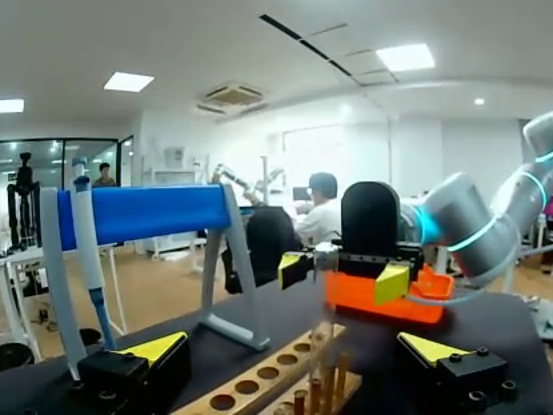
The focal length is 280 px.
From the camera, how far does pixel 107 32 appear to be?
1.999 metres

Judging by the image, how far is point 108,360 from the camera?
6.5cm

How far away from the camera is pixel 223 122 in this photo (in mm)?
5430

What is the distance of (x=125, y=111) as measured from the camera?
441.0 centimetres

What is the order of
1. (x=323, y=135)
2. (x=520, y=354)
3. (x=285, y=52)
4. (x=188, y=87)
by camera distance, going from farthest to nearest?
(x=323, y=135) → (x=188, y=87) → (x=285, y=52) → (x=520, y=354)

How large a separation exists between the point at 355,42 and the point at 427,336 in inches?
117.02

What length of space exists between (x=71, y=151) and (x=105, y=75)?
99.73 inches

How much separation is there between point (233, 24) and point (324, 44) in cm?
99.5

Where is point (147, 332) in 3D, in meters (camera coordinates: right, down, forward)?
(-0.252, 0.233, 0.463)

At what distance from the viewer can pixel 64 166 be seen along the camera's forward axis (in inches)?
173.39

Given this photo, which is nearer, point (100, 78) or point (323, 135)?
point (100, 78)

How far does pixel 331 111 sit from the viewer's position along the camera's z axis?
15.970 feet

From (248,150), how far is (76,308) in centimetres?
470.1

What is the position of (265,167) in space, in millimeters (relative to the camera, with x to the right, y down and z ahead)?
(-132, -493, 3467)

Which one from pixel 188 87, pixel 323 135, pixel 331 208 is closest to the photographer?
pixel 331 208

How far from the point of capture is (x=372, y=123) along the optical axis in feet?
17.123

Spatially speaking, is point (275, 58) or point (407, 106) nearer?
point (275, 58)

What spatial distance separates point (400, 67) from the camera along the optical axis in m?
2.975

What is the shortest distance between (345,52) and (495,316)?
3.115 meters

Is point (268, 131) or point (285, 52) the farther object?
point (268, 131)

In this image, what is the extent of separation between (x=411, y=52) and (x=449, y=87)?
3.433 ft

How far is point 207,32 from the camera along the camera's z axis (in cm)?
238.4

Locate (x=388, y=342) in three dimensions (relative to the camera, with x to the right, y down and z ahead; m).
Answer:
(0.195, 0.233, 0.427)
